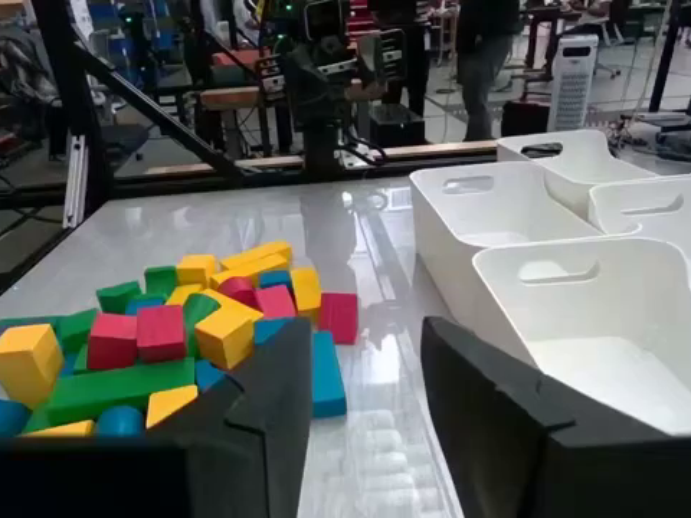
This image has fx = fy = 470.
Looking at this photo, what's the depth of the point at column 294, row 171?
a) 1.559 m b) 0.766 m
b) 0.766 m

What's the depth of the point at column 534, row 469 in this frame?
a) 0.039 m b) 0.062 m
b) 0.062 m

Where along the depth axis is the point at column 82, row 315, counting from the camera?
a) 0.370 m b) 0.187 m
a) 0.370 m

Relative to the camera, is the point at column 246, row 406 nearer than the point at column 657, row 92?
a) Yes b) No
a) Yes

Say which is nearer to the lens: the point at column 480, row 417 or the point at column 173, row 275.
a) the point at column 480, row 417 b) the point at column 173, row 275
a) the point at column 480, row 417

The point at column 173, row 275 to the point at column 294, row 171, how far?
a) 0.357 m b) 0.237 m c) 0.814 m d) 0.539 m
a) 0.357 m

